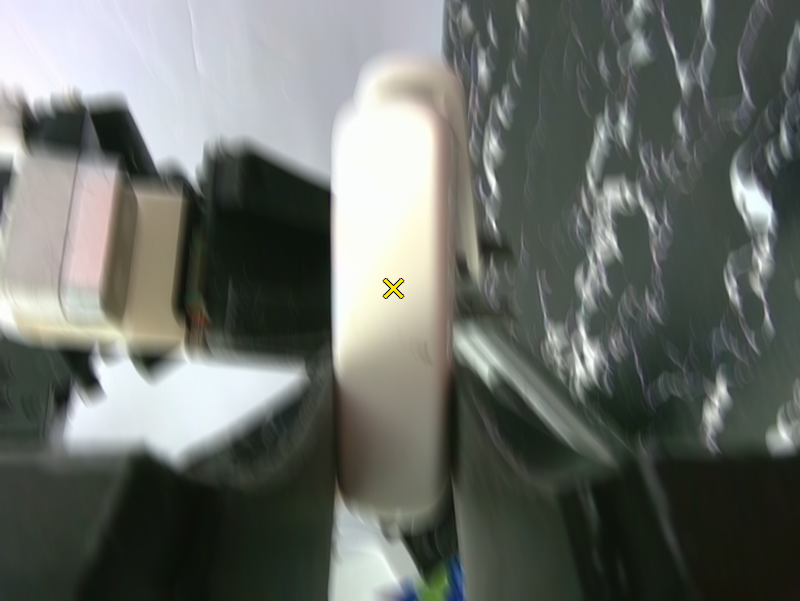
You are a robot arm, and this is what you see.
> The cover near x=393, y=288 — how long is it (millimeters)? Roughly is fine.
around 120 millimeters
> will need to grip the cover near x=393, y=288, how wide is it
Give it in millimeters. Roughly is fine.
Best guess: 29 millimeters.
